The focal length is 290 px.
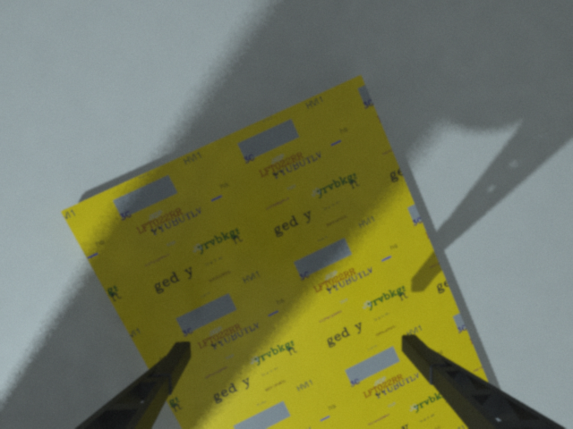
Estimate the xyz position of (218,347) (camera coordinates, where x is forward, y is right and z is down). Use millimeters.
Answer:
(157, -37, 73)

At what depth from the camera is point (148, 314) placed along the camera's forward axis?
0.153 m

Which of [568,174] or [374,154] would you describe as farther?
[568,174]

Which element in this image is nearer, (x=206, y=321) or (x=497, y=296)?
(x=206, y=321)

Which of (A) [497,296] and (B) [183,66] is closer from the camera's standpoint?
(B) [183,66]

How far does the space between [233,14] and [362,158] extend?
0.342 feet

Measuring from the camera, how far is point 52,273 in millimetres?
158

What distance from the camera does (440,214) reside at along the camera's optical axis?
173 mm

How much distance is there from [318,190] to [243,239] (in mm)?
48

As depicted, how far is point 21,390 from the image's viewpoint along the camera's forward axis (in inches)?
6.37

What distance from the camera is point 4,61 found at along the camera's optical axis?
148mm

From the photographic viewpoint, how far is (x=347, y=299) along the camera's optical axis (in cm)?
16.1

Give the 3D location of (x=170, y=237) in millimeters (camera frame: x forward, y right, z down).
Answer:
(150, -61, 12)

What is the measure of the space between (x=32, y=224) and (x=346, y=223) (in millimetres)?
170

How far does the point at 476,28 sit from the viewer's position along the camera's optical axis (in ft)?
0.546

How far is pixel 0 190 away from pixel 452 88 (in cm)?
25.7

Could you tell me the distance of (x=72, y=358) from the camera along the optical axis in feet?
0.534
